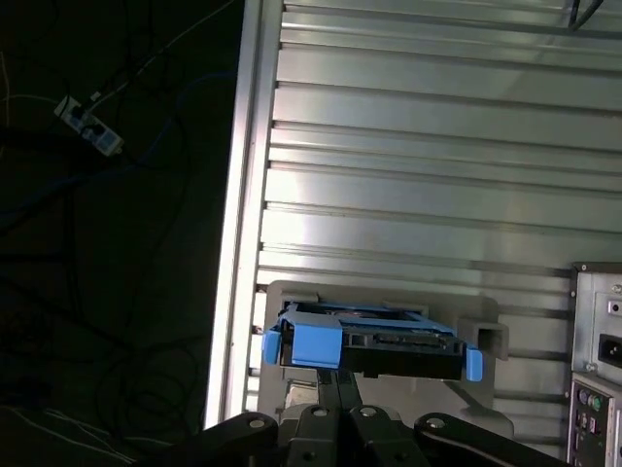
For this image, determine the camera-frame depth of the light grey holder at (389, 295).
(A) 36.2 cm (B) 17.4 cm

A

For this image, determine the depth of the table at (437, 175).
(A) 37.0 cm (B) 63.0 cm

A

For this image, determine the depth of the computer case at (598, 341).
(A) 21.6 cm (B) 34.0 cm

B

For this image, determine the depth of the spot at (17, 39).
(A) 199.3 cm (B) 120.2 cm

B

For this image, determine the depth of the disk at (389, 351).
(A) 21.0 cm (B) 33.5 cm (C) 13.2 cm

A

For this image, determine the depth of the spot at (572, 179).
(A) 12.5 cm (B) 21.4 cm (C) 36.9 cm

C

